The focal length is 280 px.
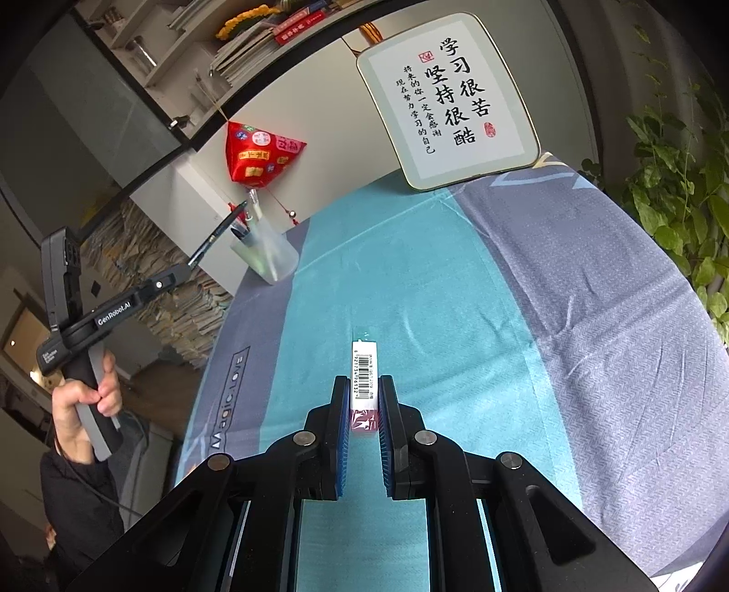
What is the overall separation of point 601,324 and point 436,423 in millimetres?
132

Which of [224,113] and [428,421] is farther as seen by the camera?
[224,113]

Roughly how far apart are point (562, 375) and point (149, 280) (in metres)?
0.32

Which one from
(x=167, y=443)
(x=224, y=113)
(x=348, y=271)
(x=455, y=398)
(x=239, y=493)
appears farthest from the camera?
(x=167, y=443)

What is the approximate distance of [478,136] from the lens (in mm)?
281

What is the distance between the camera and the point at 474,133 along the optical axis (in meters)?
0.28

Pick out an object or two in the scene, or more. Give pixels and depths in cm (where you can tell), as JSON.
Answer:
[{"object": "leafy plant", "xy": [684, 214]}, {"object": "small eraser", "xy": [365, 378], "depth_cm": 11.6}, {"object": "pen", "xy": [219, 232]}, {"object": "cup", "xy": [267, 255], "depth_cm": 40.1}]

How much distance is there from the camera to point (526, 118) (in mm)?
237

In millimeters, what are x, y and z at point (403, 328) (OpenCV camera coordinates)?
(36, 15, 238)

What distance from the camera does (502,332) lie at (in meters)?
0.18

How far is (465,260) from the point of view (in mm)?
245

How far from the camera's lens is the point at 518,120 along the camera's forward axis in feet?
0.80

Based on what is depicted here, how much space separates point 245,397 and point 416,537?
245 millimetres

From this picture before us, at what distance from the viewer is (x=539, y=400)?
0.456ft

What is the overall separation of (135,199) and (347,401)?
977 mm

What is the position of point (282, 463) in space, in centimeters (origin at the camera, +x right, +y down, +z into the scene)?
(-2.2, 4.3, 6.8)

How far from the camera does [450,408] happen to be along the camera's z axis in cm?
17.0

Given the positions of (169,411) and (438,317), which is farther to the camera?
(169,411)
